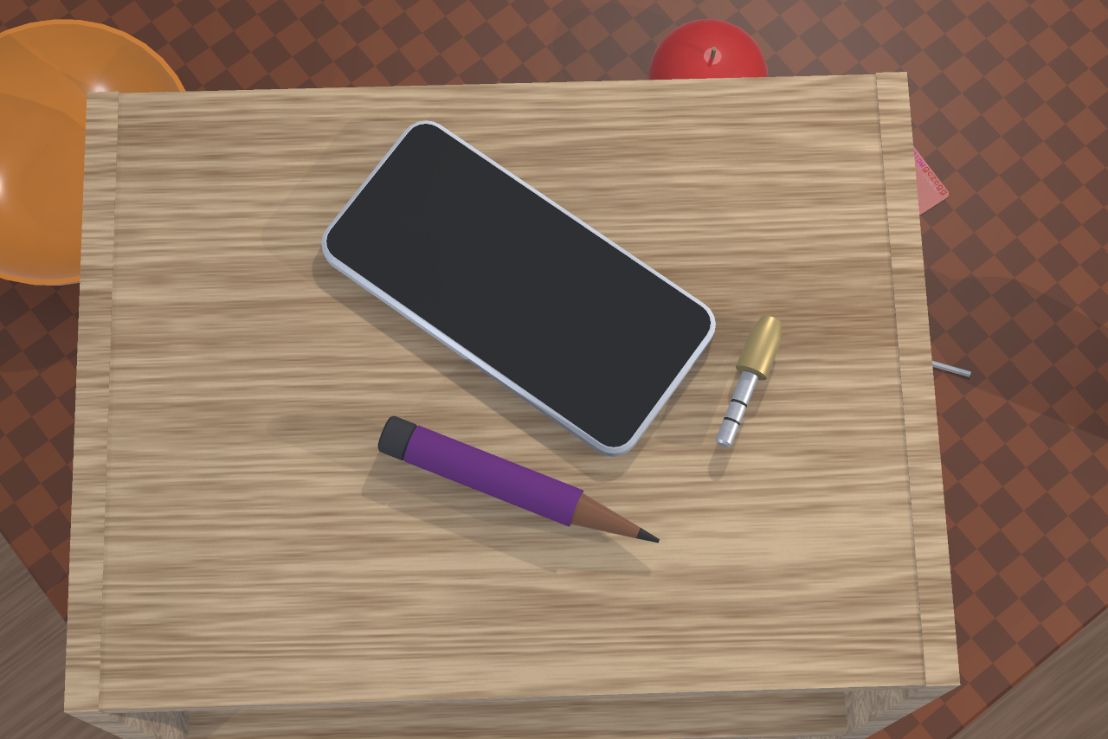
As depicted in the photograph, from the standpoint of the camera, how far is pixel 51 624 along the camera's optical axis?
68.24 inches

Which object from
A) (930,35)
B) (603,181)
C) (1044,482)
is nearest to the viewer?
(603,181)

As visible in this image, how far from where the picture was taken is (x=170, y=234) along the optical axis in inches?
29.57

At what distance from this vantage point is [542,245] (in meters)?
0.74

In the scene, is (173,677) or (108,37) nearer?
(173,677)

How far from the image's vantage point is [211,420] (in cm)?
73.1

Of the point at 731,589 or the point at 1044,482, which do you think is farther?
the point at 1044,482

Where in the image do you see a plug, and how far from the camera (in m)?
(751, 371), 0.729 m

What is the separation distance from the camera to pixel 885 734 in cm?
108.4

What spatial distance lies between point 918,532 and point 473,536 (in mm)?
164

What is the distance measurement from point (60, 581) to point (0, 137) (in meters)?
0.27

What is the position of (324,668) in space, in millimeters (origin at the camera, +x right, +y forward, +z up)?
(-83, 706, -108)

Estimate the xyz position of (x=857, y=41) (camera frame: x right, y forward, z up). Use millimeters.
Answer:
(186, 1198, 201)

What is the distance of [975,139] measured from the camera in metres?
1.18

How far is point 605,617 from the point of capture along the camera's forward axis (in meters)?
0.71

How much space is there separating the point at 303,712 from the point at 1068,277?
1.776 feet

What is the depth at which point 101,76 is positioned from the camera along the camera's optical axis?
45.83 inches

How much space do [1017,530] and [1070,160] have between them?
23.1 cm
